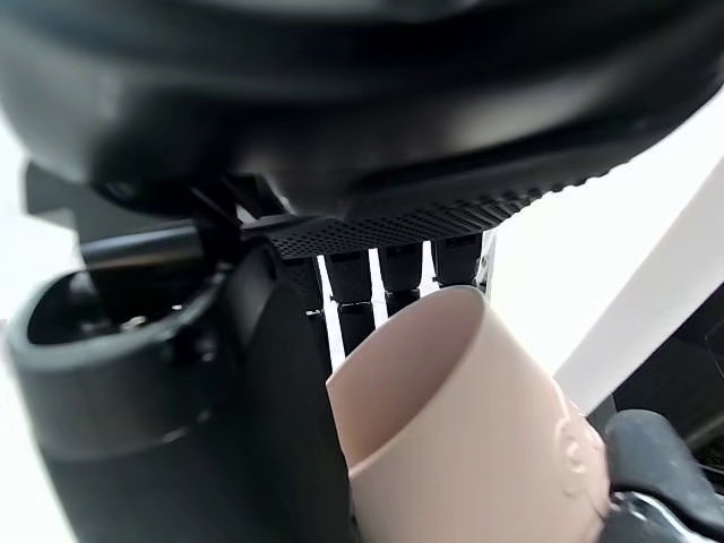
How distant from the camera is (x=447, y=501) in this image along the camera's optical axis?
0.255 feet

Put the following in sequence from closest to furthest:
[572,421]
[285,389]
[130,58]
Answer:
1. [130,58]
2. [285,389]
3. [572,421]

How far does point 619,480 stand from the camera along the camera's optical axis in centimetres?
9.1

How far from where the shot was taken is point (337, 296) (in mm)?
143

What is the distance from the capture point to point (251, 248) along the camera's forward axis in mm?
61

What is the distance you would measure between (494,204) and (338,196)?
3.7cm

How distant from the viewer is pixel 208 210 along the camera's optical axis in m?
0.056

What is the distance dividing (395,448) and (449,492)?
1.6 centimetres

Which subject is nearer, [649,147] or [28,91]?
[28,91]

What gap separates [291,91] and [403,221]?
0.047m

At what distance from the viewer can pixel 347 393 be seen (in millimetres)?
122

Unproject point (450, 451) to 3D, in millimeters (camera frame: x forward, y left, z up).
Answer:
(80, -21, -39)

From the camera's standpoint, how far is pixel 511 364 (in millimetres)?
91

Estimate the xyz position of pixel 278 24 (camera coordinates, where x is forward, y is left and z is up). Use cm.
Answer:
(4.0, 1.0, 3.1)

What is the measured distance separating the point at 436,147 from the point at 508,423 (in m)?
0.068

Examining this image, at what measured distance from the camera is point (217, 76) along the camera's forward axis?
0.043m

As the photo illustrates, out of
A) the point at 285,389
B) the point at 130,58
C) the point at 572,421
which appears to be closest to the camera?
the point at 130,58

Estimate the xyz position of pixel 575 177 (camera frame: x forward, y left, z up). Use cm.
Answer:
(6.8, -4.3, 2.1)

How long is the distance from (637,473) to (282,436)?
95mm

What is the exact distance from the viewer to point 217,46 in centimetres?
4.0

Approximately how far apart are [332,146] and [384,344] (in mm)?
83

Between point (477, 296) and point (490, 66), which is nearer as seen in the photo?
point (490, 66)
